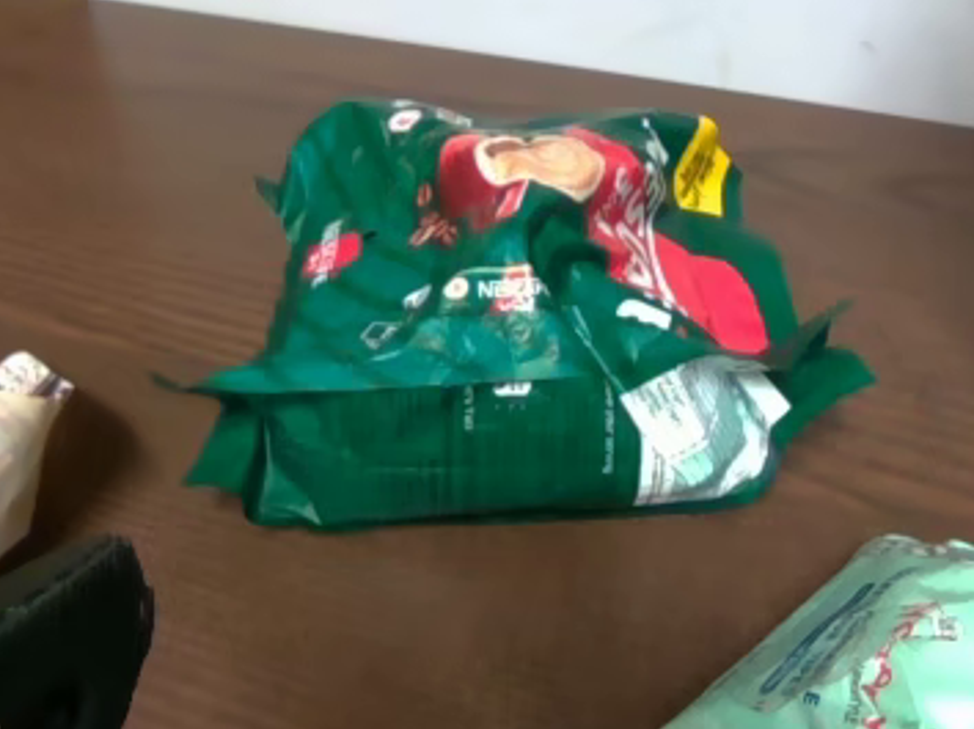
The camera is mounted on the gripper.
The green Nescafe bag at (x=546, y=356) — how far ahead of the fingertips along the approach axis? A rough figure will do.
0.17 m
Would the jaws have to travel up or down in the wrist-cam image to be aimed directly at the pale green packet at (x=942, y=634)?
down
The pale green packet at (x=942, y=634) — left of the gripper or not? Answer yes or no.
no
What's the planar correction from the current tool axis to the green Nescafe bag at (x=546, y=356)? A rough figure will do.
left 0.01 m; down 0.07 m
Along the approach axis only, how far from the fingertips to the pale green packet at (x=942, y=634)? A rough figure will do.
0.08 m
